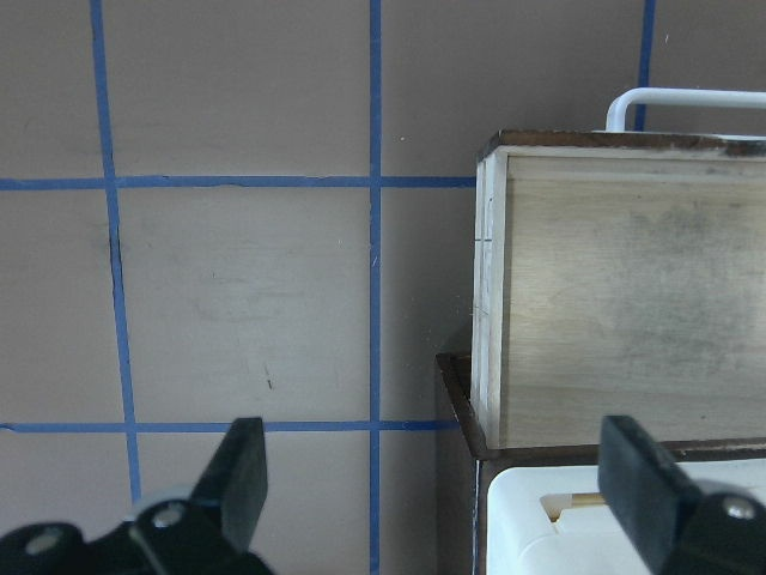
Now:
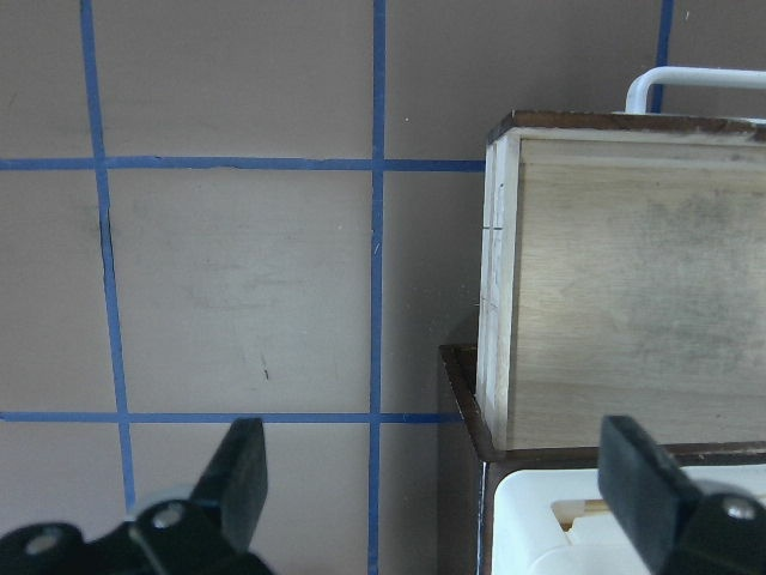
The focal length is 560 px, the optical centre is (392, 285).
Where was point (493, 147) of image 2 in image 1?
[483, 164]
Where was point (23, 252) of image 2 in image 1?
[36, 268]
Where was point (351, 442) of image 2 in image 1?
[352, 449]
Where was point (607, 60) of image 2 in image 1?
[591, 81]
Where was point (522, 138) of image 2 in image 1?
[509, 155]
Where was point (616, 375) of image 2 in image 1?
[604, 379]
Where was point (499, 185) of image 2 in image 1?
[489, 199]
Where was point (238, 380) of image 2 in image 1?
[242, 390]
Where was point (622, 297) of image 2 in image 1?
[608, 304]
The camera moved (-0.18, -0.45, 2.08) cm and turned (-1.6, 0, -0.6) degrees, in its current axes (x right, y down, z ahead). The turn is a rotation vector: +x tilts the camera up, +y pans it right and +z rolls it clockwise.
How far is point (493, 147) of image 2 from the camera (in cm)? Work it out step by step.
Match in image 1: (483, 164)
Lens distortion: small
Without the rotation = (483, 164) rotated by (1.6, 0, 0.6) degrees = (485, 148)
Parallax in x = 485 - 493 = -8 px, too small to triangulate
Depth by eye: about 37.1 cm
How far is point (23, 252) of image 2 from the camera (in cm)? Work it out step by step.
Match in image 1: (36, 268)
Lens distortion: small
Without the rotation = (36, 268) rotated by (1.6, 0, 0.6) degrees = (36, 249)
Parallax in x = 36 - 23 = 13 px
Pixels from centre = 36 - 392 = -356 px
Depth = (focal length * move right - pixels from centre * move ahead) / parallax = (560 * (-0.18) - (-356) * 2.08) / 13 = (-100.8 - (-740.48)) / 13 = 639.68 / 13 = 49.2 cm
